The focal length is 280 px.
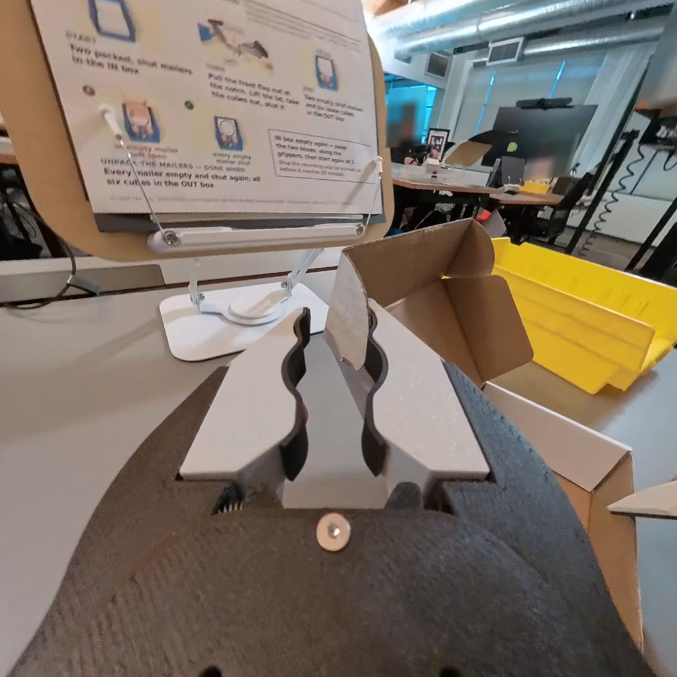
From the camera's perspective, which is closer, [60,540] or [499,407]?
[60,540]

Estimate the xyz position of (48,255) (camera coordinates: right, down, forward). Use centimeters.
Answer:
(-190.1, -54.4, 186.0)

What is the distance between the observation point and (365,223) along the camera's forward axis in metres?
0.341

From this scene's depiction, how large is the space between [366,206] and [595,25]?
7.493m

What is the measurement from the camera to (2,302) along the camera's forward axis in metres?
0.366

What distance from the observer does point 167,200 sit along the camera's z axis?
227 millimetres

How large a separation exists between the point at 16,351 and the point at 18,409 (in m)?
0.098

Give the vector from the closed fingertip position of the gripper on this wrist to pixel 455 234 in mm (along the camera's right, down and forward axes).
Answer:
(85, -61, 54)

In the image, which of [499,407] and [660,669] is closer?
[660,669]

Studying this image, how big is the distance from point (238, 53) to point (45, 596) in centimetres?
40.1

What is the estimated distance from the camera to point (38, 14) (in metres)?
0.183

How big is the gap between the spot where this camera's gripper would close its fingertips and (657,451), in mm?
366

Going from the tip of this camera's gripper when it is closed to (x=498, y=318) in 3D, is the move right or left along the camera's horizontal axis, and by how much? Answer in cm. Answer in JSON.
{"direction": "right", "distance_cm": 12.7}

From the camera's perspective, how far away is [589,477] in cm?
22.8

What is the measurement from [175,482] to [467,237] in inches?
9.20

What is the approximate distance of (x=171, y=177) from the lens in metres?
0.227

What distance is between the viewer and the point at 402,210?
110.85 inches

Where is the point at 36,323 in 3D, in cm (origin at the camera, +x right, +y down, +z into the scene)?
(-36.1, -1.8, 34.0)

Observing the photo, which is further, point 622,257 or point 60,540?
point 622,257

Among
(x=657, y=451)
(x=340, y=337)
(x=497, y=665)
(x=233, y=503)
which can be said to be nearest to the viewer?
(x=497, y=665)

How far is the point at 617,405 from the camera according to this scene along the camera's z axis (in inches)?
13.19

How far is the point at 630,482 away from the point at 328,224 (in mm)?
323

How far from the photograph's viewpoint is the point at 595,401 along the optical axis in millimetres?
336

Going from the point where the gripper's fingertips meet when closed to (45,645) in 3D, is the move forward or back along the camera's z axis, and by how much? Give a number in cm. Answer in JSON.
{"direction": "back", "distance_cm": 11.2}

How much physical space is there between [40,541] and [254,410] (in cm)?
20.6

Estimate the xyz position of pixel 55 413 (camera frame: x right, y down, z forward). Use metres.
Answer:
(-0.242, 0.064, 0.243)

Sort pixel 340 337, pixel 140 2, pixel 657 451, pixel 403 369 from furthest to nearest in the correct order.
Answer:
pixel 657 451 > pixel 140 2 > pixel 340 337 > pixel 403 369
